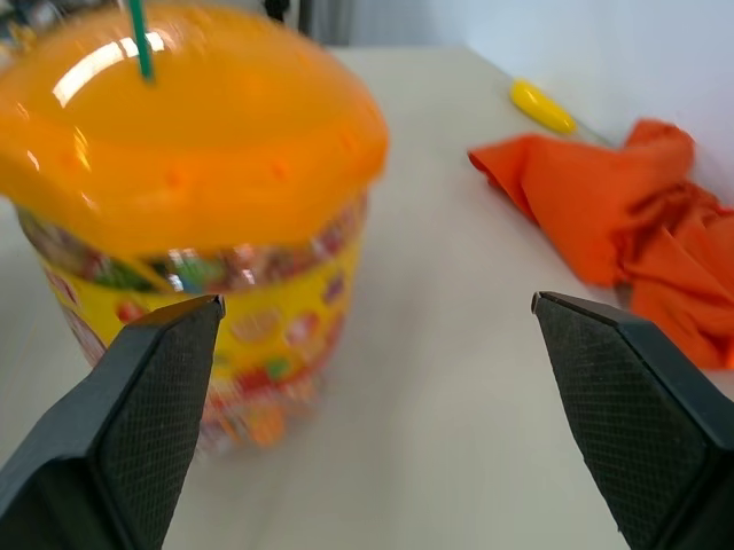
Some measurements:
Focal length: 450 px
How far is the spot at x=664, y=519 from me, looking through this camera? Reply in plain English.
The picture puts the spot at x=664, y=519 at a depth of 6.2 cm.
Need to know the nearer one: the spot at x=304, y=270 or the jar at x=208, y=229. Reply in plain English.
Measured from the camera, the closer of the spot at x=304, y=270 and the jar at x=208, y=229 is the jar at x=208, y=229.
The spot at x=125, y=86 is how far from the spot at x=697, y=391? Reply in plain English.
Between the spot at x=697, y=391 and the spot at x=125, y=86, the distance is 15.5 cm.
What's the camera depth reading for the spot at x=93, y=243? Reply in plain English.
The spot at x=93, y=243 is at a depth of 13.3 cm.
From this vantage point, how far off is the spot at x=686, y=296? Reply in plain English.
The scene depth at the spot at x=686, y=296 is 38.4 cm.
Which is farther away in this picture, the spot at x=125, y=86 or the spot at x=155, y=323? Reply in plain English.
For the spot at x=125, y=86 versus the spot at x=155, y=323, the deeper object is the spot at x=125, y=86.
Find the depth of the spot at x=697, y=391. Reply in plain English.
Measured from the camera, the spot at x=697, y=391 is 6.1 cm away.
